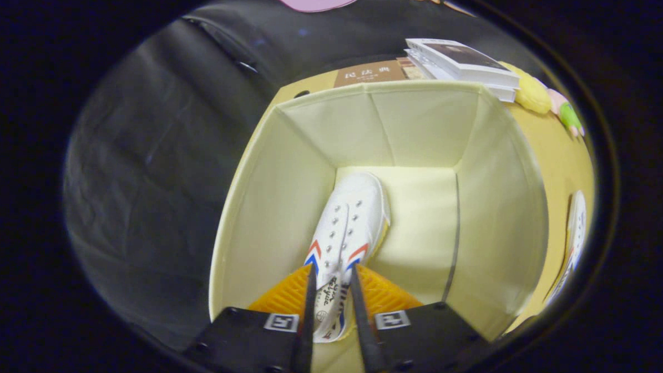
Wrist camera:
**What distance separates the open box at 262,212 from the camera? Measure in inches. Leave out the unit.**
6.0

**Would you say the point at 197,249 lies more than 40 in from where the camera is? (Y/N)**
N

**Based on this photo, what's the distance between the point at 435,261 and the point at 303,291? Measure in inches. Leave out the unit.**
6.6

